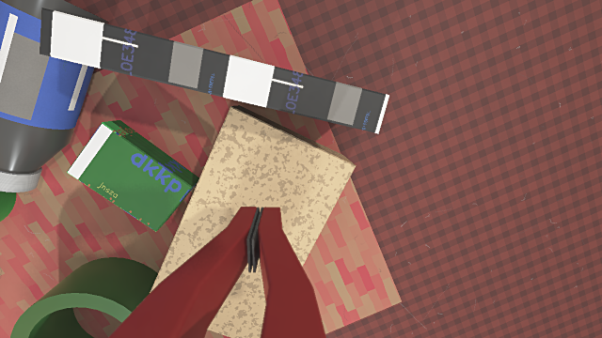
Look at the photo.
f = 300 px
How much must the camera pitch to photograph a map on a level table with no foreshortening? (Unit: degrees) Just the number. 13
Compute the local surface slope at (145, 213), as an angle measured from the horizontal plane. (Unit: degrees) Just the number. 0
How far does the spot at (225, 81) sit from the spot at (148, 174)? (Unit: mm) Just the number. 116
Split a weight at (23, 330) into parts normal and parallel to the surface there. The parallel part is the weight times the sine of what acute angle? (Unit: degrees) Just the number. 0
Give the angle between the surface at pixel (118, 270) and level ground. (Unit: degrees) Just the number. 90
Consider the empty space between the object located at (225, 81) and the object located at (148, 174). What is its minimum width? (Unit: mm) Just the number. 38
